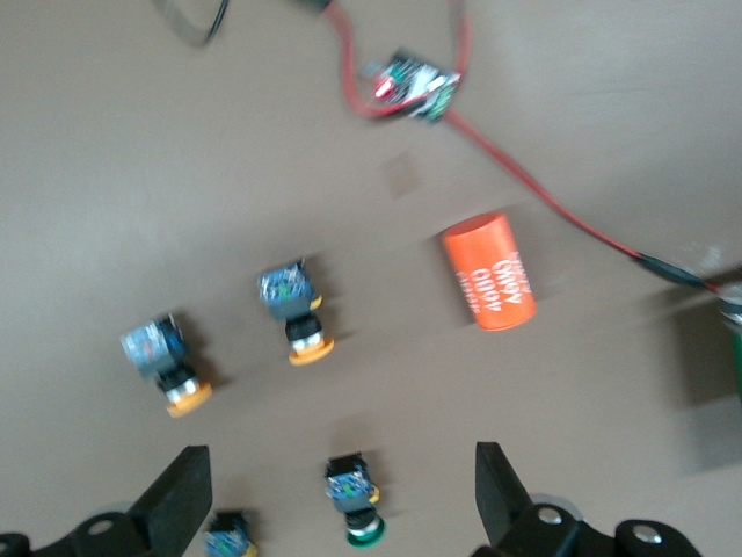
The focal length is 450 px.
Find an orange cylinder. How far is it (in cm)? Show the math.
Location: (480, 244)
Endpoints: (460, 283), (521, 262)
Size in pixels = √((521 - 460)² + (283 - 262)²) = 65 px
Physical size ≈ 4.7 cm
Depth = focal length × physical size / size in pixels = 450 × 4.7 / 65 = 32.5 cm
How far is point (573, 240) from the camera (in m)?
0.358
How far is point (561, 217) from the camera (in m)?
0.354
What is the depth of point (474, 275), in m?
0.327
